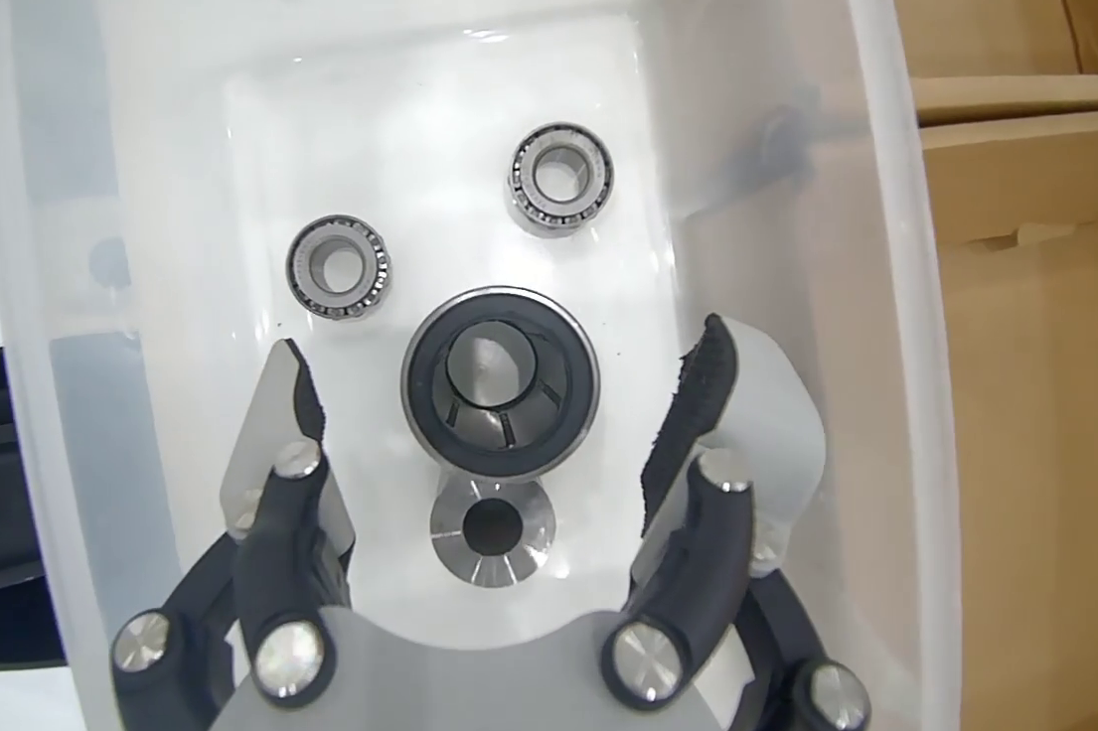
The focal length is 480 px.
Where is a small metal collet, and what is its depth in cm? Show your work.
Location: (493, 526)
Edges: (430, 527), (554, 538)
Apparent size = sqrt((554 - 430)^2 + (538 - 527)^2) = 124 px
Physical size: about 3.7 cm
Depth = focal length * physical size / apparent size = 480 * 3.7 / 124 = 14.3 cm
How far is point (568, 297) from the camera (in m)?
0.19
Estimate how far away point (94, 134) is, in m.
0.12
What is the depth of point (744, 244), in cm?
15.0
